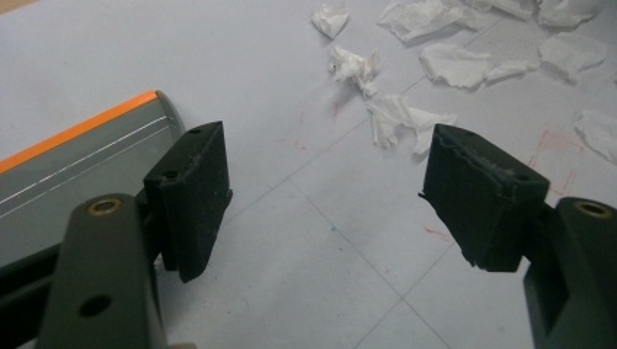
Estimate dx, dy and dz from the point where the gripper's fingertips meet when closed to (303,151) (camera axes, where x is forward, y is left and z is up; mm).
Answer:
(96, 8, 10)

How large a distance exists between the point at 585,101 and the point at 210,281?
274 mm

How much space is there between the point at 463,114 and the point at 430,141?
3.7cm

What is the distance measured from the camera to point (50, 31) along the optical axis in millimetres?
268

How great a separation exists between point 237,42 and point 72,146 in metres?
0.142

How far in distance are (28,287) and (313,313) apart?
118mm

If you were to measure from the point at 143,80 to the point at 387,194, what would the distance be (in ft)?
0.645

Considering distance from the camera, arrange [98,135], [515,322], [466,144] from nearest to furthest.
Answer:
[466,144] → [515,322] → [98,135]

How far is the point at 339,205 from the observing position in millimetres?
185

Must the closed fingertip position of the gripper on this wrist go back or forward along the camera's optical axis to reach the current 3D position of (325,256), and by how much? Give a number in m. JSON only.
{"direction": "forward", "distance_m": 0.062}

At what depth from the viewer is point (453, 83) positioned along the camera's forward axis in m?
0.229

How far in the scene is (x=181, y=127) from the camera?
20.9cm

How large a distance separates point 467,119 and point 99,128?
249 mm

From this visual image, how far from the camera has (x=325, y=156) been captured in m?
0.202

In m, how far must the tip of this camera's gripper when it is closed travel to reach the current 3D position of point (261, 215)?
0.086

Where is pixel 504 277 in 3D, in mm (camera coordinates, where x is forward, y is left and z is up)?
(163, -101, -53)

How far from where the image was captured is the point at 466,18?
0.859 ft

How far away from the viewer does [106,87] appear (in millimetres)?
234

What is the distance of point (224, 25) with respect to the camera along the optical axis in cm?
26.9

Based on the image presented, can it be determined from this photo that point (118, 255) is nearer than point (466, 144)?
Yes

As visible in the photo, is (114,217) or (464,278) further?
(464,278)

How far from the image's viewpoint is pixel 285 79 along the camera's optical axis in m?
0.236

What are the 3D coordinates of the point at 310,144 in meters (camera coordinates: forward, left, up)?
(0.206, -0.001, 0.020)

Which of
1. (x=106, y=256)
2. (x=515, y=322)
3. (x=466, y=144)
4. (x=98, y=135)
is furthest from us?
(x=98, y=135)

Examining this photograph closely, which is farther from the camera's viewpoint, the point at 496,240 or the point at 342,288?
the point at 342,288

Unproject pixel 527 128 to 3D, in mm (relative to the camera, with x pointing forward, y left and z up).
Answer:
(210, -146, 31)

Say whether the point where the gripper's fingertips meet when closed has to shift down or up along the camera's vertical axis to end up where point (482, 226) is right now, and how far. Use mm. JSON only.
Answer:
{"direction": "down", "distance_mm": 18}
